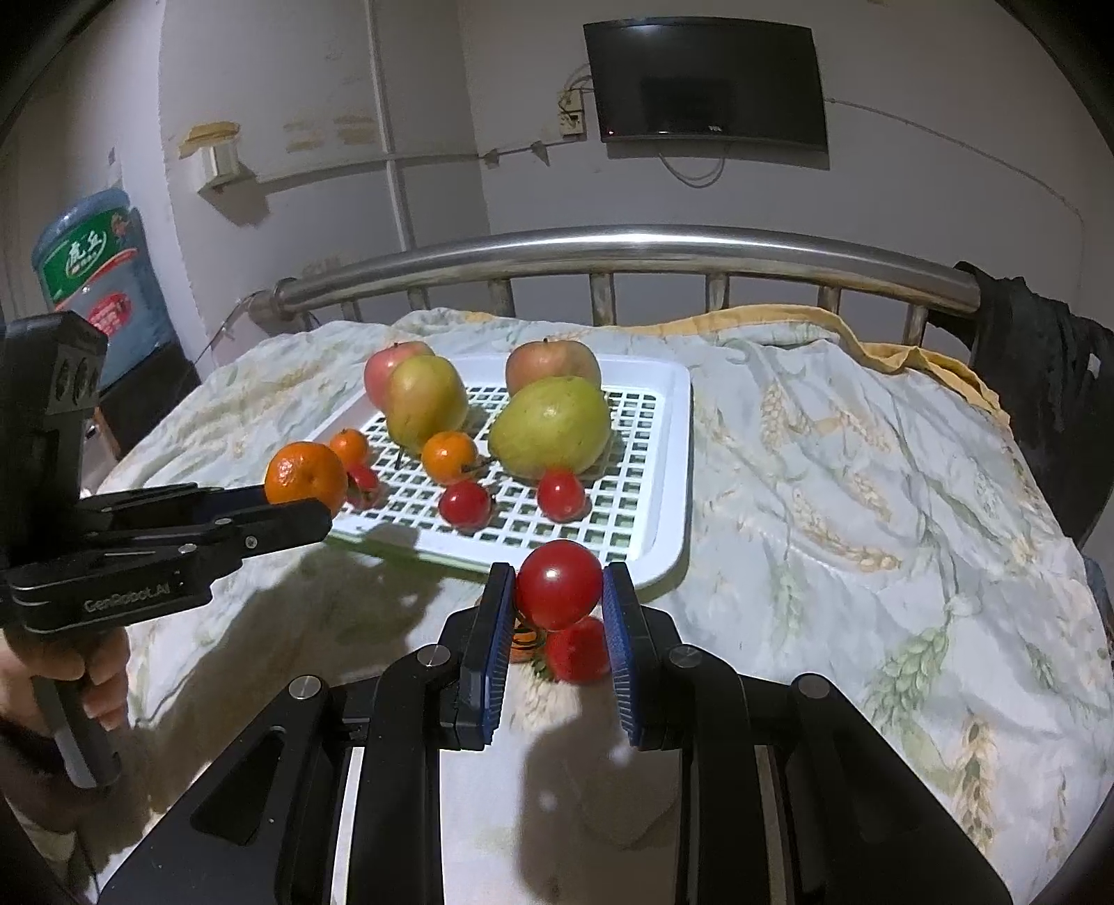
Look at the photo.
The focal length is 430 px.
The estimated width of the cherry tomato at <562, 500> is 2.9 centimeters.
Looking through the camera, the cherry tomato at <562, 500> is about 25.2 centimeters away.
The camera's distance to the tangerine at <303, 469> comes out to 16.1 centimeters.
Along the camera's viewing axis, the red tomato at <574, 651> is 18.0 centimeters out.
